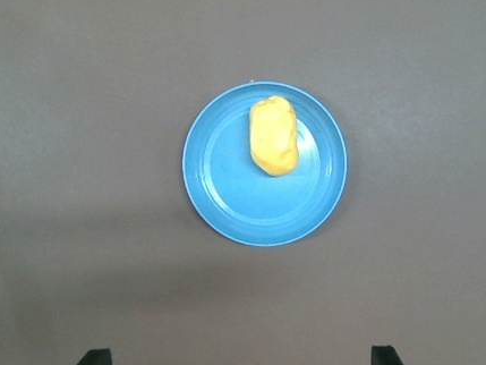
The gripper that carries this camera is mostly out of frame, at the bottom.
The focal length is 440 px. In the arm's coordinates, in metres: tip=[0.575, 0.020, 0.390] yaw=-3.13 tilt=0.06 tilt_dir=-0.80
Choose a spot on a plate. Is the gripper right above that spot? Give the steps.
Plate: at (257, 209)
Where the gripper would land: (272, 220)
Offset right in the picture ≈ -0.019 m
Offset up in the picture ≈ 0.013 m
Picture right, in the arm's axes = (cos(yaw), sin(yaw)) = (cos(-3.13), sin(-3.13)) = (-1.000, -0.012)
Picture up, in the arm's axes = (-sin(yaw), cos(yaw)) = (0.012, -1.000)
Move = offset right · picture right + offset up · picture up = -0.019 · (-1.000, -0.012) + 0.013 · (0.012, -1.000) = (0.019, -0.013) m
Target = tip + move = (0.575, 0.020) + (0.019, -0.013) = (0.594, 0.007) m
Length of the move = √(0.019² + (-0.013)²) = 0.023 m
Lined up (within 0.02 m)? 0.023 ≥ 0.02, so no
